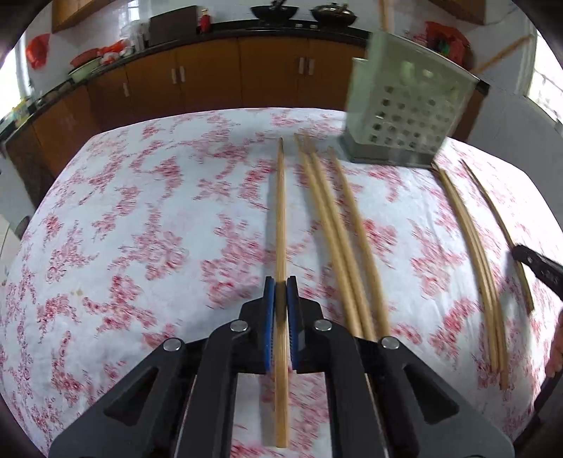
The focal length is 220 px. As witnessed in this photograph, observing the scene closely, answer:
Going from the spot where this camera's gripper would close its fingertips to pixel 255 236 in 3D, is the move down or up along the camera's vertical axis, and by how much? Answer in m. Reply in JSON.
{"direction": "up", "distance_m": 0.029}

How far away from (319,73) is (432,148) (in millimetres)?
1188

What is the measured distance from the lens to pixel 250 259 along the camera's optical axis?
0.144m

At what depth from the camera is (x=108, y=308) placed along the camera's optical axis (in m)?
0.111

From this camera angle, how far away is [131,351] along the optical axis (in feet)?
0.317

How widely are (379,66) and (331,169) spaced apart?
0.376 ft

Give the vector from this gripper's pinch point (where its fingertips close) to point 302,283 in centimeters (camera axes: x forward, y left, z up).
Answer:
(0.5, -1.4, 0.0)

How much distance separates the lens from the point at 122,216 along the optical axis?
16.2 centimetres

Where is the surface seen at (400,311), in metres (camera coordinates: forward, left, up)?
(0.123, -0.081, -0.055)

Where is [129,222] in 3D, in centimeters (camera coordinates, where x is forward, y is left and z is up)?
(15.8, 13.4, 0.5)

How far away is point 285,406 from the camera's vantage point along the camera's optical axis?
3.39 inches

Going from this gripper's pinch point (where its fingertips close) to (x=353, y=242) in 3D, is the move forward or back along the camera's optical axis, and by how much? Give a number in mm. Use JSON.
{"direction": "forward", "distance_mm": 25}

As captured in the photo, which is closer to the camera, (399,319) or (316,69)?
(399,319)

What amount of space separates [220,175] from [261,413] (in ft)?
0.628

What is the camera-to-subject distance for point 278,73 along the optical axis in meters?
1.050

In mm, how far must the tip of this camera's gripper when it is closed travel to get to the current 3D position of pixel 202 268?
54

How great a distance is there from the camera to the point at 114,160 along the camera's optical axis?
0.219m

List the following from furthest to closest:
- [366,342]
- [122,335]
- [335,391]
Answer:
[122,335], [366,342], [335,391]

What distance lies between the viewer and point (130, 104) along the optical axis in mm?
1042

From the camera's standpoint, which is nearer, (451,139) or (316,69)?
(451,139)

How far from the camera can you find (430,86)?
13.8 centimetres

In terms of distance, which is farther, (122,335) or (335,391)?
(122,335)

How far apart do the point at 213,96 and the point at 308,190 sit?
4.303ft

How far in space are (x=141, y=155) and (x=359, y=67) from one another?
0.878ft

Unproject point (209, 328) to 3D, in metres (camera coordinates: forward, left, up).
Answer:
(0.114, 0.042, -0.059)

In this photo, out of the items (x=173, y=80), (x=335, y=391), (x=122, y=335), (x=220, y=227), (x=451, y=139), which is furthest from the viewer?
(x=173, y=80)

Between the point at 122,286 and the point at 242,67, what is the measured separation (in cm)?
132.2
